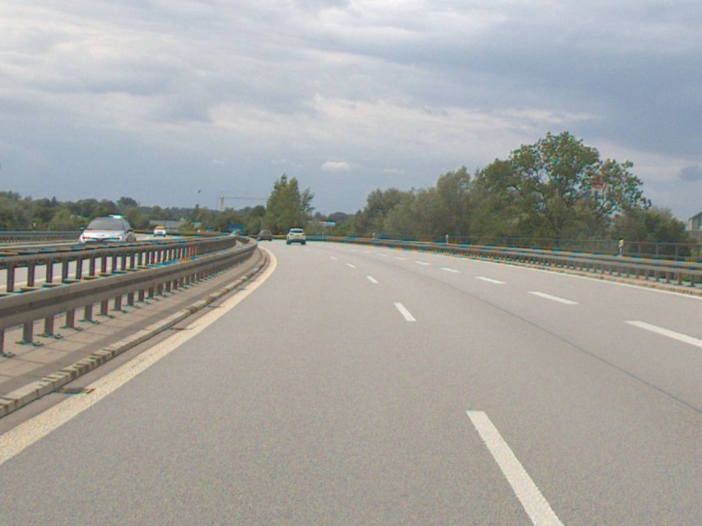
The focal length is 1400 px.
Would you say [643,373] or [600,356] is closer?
[643,373]

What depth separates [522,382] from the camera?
14.3 metres

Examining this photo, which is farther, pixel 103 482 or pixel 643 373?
pixel 643 373

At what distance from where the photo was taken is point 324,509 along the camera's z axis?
304 inches

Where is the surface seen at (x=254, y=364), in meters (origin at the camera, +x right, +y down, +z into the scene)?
(-1.08, 1.09, 15.95)

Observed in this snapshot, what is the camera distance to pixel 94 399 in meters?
12.8

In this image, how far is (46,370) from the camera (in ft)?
46.4

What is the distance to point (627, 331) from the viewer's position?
2134 cm

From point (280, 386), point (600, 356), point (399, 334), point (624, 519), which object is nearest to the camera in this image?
point (624, 519)

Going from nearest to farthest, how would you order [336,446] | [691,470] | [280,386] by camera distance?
[691,470] < [336,446] < [280,386]

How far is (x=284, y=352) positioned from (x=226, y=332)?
3915 millimetres

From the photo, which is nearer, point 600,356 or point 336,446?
point 336,446

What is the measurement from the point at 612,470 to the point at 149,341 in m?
10.9

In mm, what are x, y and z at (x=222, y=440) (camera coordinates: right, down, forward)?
(-920, 1221, 10207)

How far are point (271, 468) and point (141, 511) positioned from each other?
144 cm

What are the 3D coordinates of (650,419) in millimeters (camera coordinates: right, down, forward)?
(2481, 1242, 11529)

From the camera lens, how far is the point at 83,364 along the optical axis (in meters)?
15.1

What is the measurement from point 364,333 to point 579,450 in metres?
11.3

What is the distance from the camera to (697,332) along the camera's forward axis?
21166 millimetres

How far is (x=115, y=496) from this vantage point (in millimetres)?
8161

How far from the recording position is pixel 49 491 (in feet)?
27.2

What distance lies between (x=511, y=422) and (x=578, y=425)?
21.5 inches

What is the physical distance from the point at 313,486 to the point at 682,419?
158 inches
